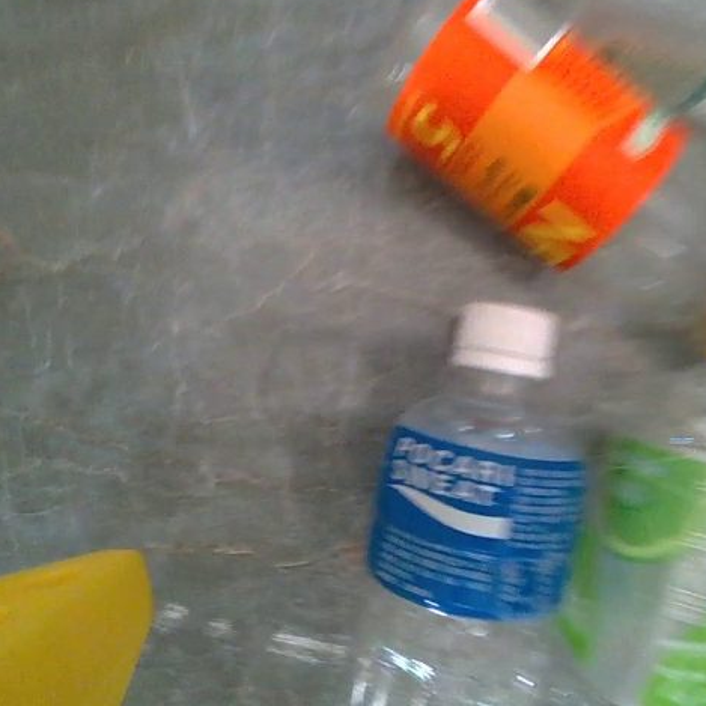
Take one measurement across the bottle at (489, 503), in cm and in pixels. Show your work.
True size ≈ 6.2 cm
Endpoints: (376, 505), (584, 502)
Size in pixels = sqrt((584 - 376)^2 + (505 - 502)^2) = 208 px
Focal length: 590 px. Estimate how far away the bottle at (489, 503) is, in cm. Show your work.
Distance from the camera = focal length * true size / size in pixels = 590 * 6.2 / 208 = 17.6 cm
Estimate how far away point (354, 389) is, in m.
0.222
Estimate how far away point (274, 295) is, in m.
0.222
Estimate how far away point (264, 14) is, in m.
0.225
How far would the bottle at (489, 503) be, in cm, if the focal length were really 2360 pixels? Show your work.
Distance from the camera = focal length * true size / size in pixels = 2360 * 6.2 / 208 = 70.3 cm
